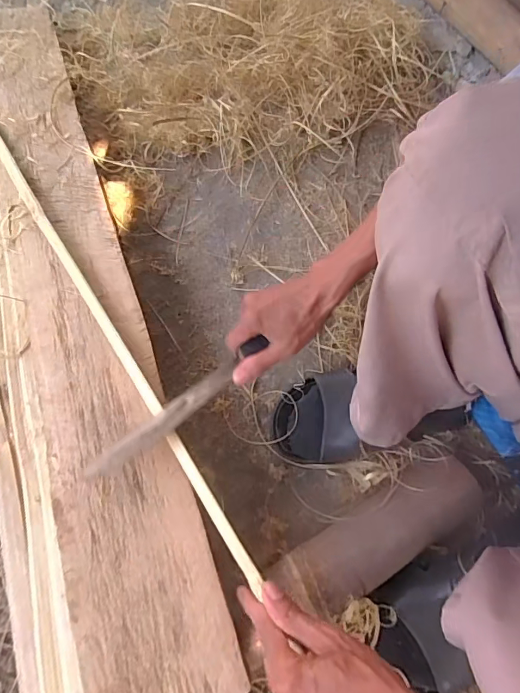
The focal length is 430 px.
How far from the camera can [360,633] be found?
489 mm

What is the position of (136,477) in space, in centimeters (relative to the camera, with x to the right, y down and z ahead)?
(-12.1, 11.7, 47.1)

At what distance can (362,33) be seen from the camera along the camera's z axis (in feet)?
2.128

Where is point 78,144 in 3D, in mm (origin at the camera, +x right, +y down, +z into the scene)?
(-274, -312, 608)

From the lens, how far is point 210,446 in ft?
1.924

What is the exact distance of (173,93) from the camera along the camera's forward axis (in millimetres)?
727

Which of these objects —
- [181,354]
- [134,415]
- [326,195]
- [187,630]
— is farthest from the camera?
[326,195]

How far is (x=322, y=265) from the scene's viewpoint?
1.527 ft

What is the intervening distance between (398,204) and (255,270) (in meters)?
0.463

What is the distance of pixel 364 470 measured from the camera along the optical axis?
1.884 feet

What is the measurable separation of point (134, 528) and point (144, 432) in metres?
0.087

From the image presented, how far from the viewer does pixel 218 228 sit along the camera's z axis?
674 mm

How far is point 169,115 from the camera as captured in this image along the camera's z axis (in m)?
0.717

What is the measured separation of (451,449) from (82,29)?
3.234ft

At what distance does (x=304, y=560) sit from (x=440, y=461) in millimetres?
185

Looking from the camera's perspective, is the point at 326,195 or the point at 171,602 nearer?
the point at 171,602

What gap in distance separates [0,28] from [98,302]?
0.627 m

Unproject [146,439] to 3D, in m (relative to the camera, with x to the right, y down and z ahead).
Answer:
(-0.108, 0.078, 0.446)

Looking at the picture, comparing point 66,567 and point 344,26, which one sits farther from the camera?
point 344,26

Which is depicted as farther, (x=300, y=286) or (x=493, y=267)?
(x=300, y=286)

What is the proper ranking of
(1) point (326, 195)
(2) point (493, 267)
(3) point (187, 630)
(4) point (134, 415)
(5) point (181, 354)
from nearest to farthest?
(2) point (493, 267)
(3) point (187, 630)
(4) point (134, 415)
(5) point (181, 354)
(1) point (326, 195)

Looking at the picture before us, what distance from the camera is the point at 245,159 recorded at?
672 millimetres

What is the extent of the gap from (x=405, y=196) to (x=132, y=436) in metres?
0.360
